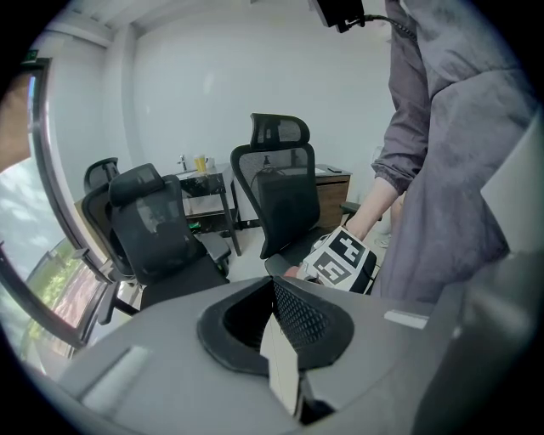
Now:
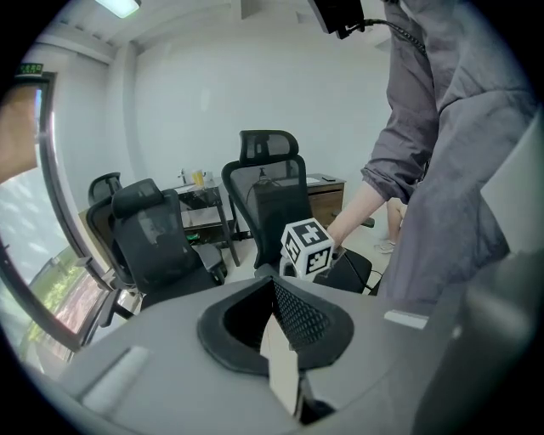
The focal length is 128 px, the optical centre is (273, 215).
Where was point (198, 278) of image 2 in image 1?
[200, 268]
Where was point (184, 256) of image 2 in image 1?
[186, 244]
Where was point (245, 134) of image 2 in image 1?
[256, 117]
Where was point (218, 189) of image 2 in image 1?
[221, 176]
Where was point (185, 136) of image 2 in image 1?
[187, 120]
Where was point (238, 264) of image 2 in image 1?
[239, 254]
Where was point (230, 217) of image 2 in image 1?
[232, 206]
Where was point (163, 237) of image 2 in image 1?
[163, 226]
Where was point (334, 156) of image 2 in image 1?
[340, 148]
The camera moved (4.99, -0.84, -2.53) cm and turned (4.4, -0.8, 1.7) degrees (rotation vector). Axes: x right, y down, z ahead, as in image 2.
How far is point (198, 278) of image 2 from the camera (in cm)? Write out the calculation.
Match in image 1: (200, 268)
Lens distortion: too large to triangulate
Depth ≈ 64.5 cm
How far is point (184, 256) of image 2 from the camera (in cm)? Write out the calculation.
Match in image 1: (186, 244)
Lens distortion: too large to triangulate
Depth ≈ 70.4 cm
